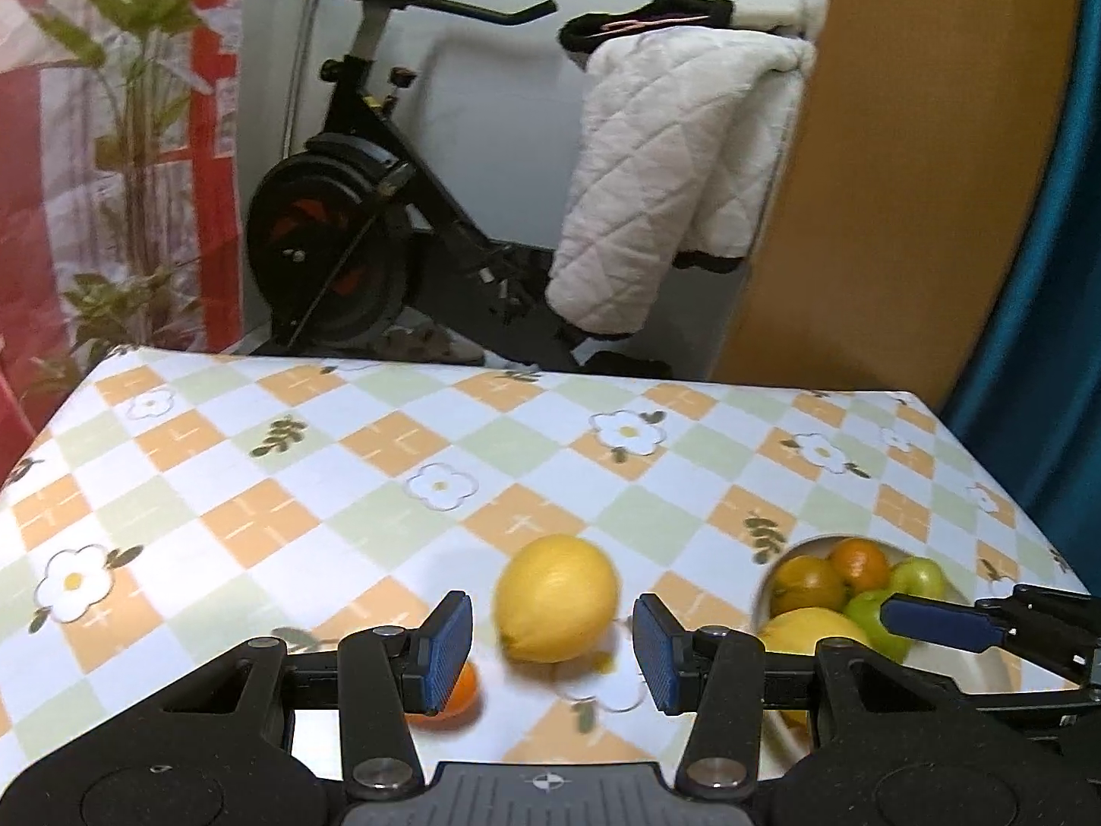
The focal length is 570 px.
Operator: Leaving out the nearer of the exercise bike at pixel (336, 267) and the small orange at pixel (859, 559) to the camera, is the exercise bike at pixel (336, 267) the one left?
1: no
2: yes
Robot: 2
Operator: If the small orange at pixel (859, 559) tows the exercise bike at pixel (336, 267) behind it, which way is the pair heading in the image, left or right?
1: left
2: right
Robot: 2
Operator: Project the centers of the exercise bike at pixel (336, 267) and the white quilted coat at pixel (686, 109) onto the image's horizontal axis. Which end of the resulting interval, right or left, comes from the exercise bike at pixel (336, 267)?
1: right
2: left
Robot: 2
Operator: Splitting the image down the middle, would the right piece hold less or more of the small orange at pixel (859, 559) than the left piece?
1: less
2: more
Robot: 2
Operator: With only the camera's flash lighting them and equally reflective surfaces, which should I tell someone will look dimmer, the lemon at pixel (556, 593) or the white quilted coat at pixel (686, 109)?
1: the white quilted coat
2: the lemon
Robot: 1
